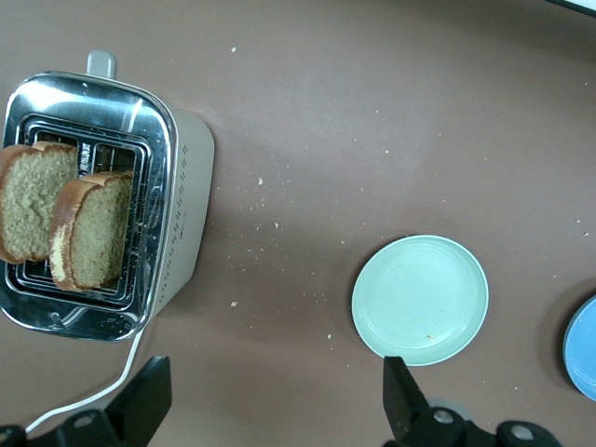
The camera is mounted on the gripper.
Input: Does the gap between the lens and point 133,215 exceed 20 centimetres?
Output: yep
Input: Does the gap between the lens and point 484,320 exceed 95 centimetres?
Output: nope
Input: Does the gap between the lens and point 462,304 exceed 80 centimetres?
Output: nope
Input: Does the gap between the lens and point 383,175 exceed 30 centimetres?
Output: yep
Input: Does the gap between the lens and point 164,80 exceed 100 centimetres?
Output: nope
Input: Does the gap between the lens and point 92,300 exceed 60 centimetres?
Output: nope
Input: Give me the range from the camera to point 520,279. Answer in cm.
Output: 53.8 centimetres
